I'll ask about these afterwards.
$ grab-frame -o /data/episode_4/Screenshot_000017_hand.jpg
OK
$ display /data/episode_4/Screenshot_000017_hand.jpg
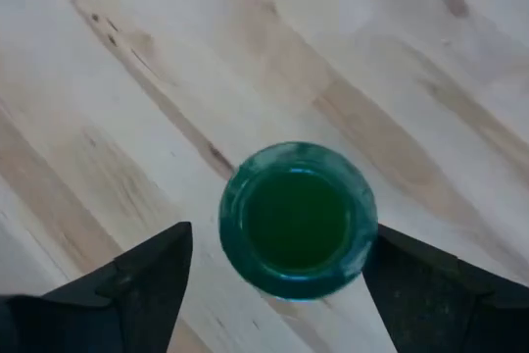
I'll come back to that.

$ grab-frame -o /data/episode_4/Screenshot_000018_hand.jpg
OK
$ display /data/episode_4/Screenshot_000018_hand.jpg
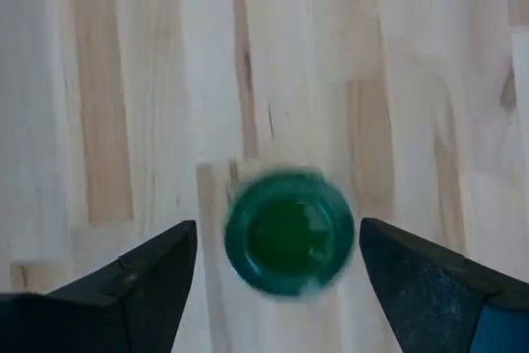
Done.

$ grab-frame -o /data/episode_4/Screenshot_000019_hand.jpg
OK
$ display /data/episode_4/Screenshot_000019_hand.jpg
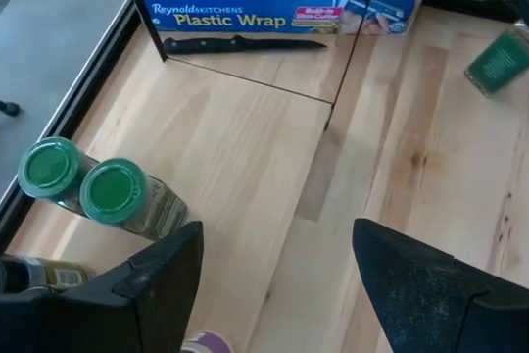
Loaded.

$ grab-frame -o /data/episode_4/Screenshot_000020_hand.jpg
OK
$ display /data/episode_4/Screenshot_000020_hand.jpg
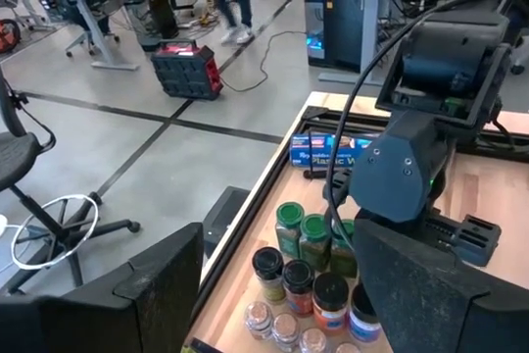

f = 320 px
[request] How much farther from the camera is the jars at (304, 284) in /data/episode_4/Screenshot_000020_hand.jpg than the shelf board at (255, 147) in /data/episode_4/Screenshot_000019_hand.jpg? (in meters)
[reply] 0.091 meters
